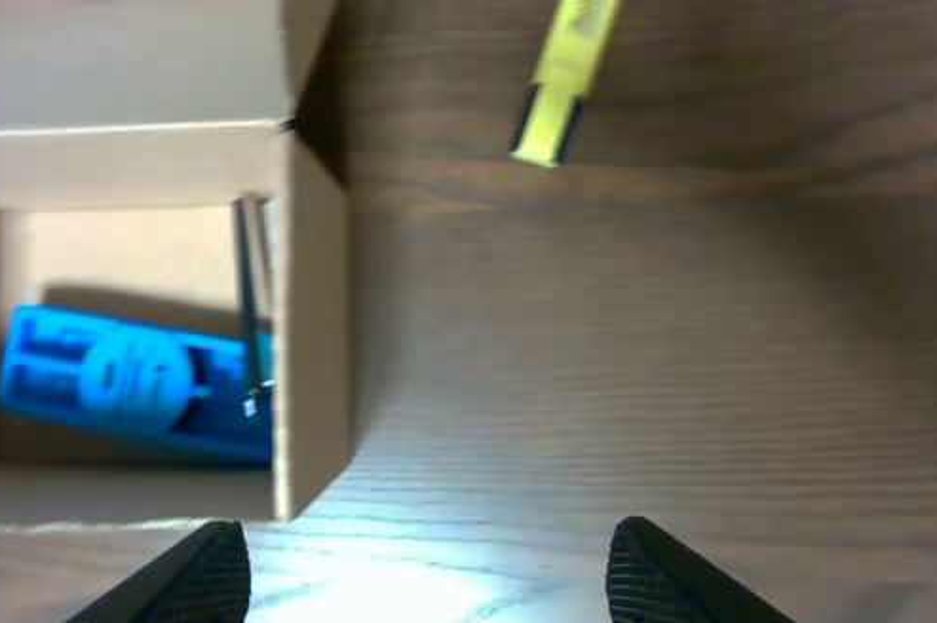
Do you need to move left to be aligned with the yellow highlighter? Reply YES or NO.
NO
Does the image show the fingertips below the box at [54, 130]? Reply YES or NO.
YES.
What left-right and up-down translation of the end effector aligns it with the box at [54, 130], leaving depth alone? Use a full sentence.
In the wrist camera view, aligning the jaws with the box takes a move of 13.0cm left and 4.9cm up.
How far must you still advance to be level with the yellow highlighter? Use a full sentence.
The forward distance from the fingertips along the gripper's axis to the yellow highlighter is 23.8cm.
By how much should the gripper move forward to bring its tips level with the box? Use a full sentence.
In the gripper's forward direction, the gap from the tips to the box measures 15.0cm.
